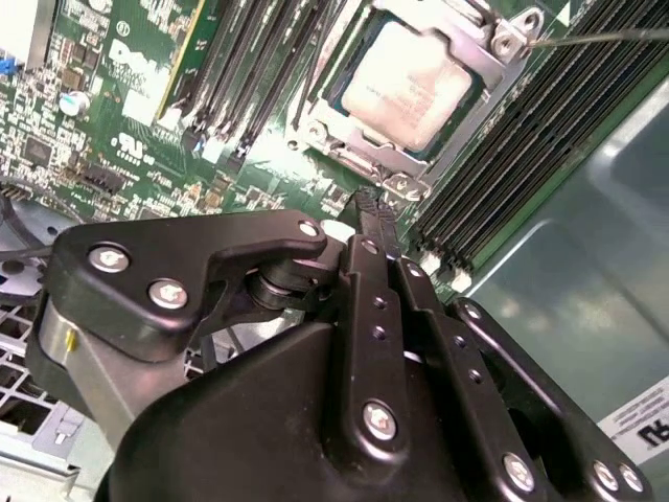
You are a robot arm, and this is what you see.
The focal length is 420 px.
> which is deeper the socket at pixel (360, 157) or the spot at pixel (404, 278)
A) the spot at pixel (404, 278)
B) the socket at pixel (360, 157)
B
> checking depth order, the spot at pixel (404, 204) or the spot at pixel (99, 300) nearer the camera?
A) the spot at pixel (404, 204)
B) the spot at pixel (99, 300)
B
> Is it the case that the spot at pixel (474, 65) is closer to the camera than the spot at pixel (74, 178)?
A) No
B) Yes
B
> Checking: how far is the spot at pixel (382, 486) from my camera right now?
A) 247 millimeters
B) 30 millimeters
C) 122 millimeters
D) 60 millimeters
D
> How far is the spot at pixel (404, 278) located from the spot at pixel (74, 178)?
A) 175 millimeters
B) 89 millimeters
A
